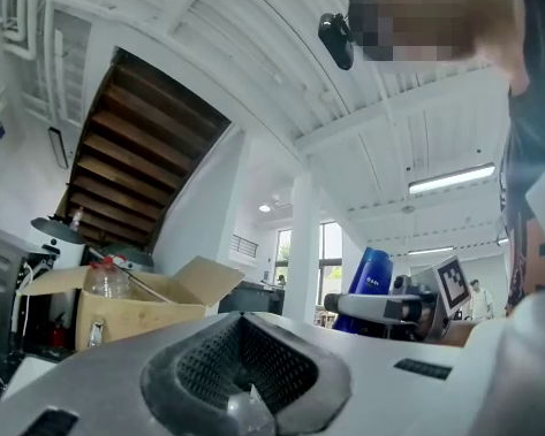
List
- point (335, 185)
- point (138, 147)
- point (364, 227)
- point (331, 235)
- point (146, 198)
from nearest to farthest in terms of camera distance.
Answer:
point (138, 147)
point (146, 198)
point (335, 185)
point (364, 227)
point (331, 235)

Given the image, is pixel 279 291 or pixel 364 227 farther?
pixel 364 227

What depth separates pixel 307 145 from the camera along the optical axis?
1834 millimetres

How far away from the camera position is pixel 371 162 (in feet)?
7.135

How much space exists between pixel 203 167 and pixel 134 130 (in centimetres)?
94.0

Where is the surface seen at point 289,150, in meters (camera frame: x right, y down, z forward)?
(0.194, -0.714, 1.794)

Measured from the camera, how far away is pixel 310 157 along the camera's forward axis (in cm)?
218.0

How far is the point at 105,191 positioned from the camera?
58.90 inches

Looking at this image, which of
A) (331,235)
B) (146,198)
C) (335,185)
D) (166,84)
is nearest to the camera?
(166,84)

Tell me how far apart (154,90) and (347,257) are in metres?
6.186

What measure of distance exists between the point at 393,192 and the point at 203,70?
3.025 meters

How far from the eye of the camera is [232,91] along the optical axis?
123.4 centimetres

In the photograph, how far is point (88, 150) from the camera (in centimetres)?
116.2

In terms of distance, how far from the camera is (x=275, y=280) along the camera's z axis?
555.6 cm

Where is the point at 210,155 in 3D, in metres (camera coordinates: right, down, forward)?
(-0.776, -0.813, 2.068)

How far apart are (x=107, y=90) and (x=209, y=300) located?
197.9cm

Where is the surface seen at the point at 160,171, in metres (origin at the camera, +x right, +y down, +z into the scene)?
(-1.254, -0.549, 1.695)

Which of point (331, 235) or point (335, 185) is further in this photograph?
point (331, 235)

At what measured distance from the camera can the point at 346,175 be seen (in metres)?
2.452

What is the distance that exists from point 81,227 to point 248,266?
4548 mm

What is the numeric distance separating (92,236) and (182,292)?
6.799 feet

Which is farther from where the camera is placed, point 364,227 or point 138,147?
point 364,227

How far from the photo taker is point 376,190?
8.703 feet
